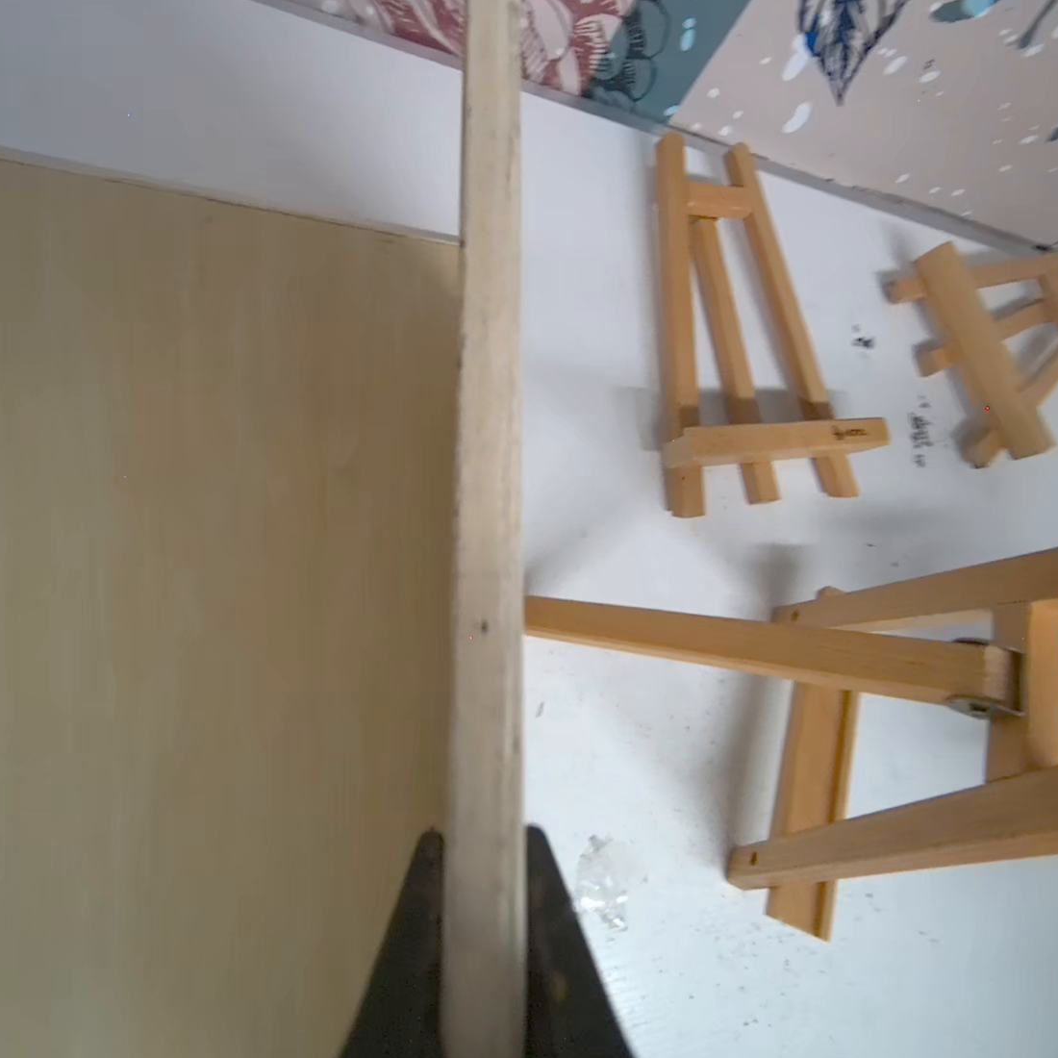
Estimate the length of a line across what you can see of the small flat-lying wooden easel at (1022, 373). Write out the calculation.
True size ~ 18.7 cm
Endpoints: (976, 266), (1054, 446)
Size in the image = sqrt((1054 - 976)**2 + (446 - 266)**2) = 196 px
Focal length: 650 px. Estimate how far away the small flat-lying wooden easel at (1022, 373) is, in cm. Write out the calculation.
Depth = focal length * true size / size in the image = 650 * 18.7 / 196 = 62.0 cm
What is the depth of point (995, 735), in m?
0.23
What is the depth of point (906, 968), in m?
0.44
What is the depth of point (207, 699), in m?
0.31
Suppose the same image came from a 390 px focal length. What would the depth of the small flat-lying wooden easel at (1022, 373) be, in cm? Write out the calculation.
Depth = focal length * true size / size in the image = 390 * 18.7 / 196 = 37.2 cm
